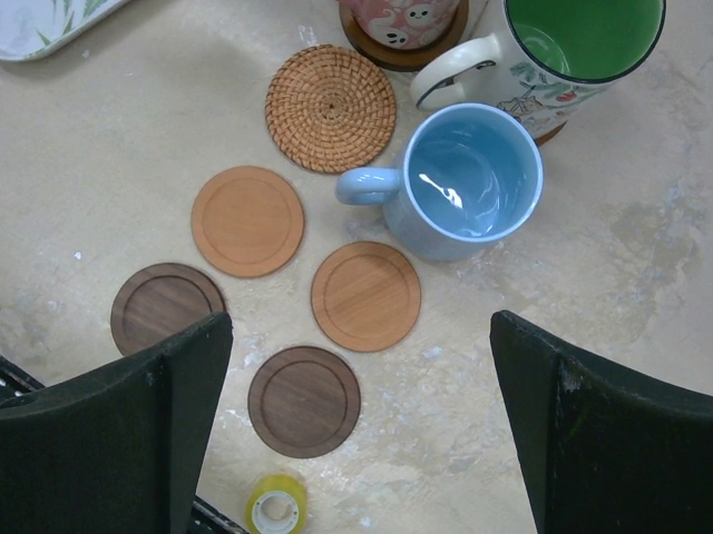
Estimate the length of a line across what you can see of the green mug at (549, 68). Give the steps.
Actual span ~ 12.4 cm
Edges: (423, 68), (634, 68)
Apparent span = 634 - 423 = 211 px
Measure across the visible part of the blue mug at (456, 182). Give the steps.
Actual span ~ 11.6 cm
Edges: (390, 227), (529, 135)
Apparent span = sqrt((529 - 390)**2 + (227 - 135)**2) = 167 px
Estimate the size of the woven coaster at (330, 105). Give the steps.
Actual span ~ 10.6 cm
Edges: (277, 75), (384, 146)
Apparent span = sqrt((384 - 277)**2 + (146 - 75)**2) = 128 px
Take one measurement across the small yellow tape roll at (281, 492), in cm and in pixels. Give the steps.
Actual span ~ 4.4 cm
Edges: (247, 504), (305, 504)
Apparent span = 305 - 247 = 58 px
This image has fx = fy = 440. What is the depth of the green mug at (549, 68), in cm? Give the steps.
Distance from the camera = focal length * actual span / apparent span = 440 * 12.4 / 211 = 25.9 cm
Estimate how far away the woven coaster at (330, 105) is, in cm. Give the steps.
Distance from the camera = focal length * actual span / apparent span = 440 * 10.6 / 128 = 36.4 cm
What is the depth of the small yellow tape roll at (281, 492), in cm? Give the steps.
Distance from the camera = focal length * actual span / apparent span = 440 * 4.4 / 58 = 33.4 cm
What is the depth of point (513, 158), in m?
0.306
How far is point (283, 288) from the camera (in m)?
0.358
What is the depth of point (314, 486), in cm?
35.4
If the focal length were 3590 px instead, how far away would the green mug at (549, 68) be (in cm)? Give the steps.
Distance from the camera = focal length * actual span / apparent span = 3590 * 12.4 / 211 = 211.0 cm
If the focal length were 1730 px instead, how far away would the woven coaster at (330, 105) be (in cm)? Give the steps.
Distance from the camera = focal length * actual span / apparent span = 1730 * 10.6 / 128 = 143.3 cm
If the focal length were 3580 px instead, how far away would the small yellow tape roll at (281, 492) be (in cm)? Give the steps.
Distance from the camera = focal length * actual span / apparent span = 3580 * 4.4 / 58 = 271.6 cm
